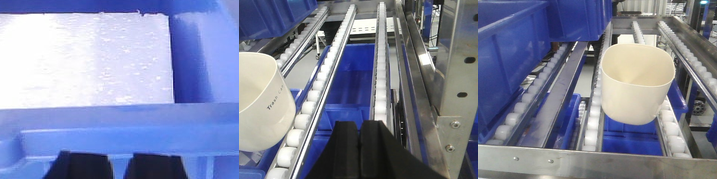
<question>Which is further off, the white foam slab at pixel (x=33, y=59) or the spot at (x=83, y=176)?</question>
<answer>That would be the white foam slab at pixel (x=33, y=59).</answer>
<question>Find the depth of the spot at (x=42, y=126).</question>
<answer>It's roughly 158 millimeters from the lens.</answer>
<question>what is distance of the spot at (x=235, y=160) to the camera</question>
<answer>187 millimeters from the camera.</answer>
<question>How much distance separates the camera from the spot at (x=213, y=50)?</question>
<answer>Maybe 275 millimeters.</answer>
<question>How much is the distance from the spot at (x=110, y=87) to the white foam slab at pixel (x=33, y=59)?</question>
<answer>Best guess: 89 millimeters.</answer>
